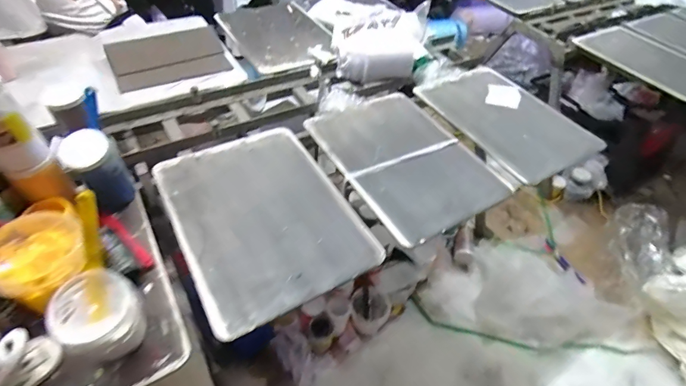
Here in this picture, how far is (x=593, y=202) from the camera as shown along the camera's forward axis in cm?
216.5

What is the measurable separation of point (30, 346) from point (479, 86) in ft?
5.00

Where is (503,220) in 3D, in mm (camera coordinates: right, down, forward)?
(918, 158, 2157)

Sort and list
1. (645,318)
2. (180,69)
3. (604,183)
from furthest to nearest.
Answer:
(604,183)
(645,318)
(180,69)

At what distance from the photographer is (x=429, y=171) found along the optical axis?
108.6 cm

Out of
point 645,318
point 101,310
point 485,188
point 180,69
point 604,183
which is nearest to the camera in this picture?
point 101,310

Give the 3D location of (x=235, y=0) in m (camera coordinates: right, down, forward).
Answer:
(-0.696, -1.243, 2.442)

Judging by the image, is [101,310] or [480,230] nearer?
[101,310]

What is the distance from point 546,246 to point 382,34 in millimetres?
1355

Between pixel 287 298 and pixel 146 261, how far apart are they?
0.33 meters

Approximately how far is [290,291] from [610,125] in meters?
2.46

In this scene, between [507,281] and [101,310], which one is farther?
[507,281]

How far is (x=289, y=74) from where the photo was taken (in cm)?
143.8

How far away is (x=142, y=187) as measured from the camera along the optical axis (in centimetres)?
107.7

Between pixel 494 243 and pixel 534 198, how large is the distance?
432 mm

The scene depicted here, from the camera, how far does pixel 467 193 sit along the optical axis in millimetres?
1033

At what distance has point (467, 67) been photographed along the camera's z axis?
1.59 meters

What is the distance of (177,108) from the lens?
125.0 centimetres

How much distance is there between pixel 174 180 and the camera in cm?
104.2

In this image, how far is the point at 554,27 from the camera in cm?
201.0

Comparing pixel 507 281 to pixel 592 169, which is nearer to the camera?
pixel 507 281

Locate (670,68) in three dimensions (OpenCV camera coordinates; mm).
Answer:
(1592, -604, 1836)

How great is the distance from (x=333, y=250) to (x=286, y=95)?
805 millimetres
